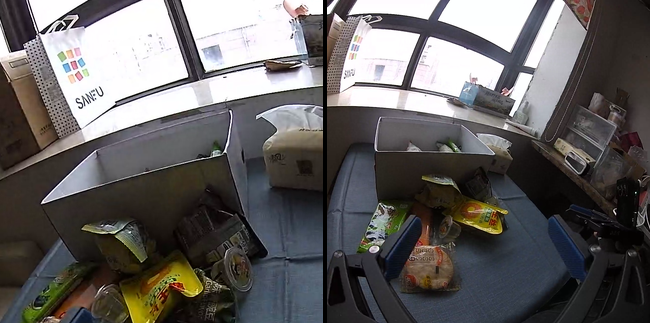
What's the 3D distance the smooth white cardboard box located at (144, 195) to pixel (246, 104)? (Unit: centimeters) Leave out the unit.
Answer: 29.4
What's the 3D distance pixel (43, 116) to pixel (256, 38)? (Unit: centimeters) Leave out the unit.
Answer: 82.9
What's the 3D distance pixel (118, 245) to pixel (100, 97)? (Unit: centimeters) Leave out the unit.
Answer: 93.4
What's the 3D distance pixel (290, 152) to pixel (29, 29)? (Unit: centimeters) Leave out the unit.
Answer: 138.5
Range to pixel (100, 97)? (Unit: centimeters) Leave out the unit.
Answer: 115.3
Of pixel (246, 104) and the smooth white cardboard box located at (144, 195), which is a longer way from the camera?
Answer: pixel (246, 104)
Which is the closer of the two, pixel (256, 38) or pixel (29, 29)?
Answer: pixel (256, 38)
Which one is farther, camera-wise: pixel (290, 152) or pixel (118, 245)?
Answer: pixel (290, 152)
